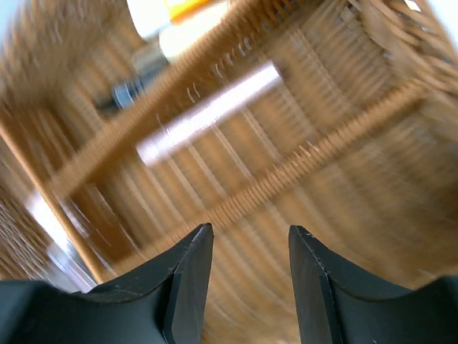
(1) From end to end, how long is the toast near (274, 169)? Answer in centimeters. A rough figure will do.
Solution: not visible
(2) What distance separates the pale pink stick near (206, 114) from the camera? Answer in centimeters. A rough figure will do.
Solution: 23
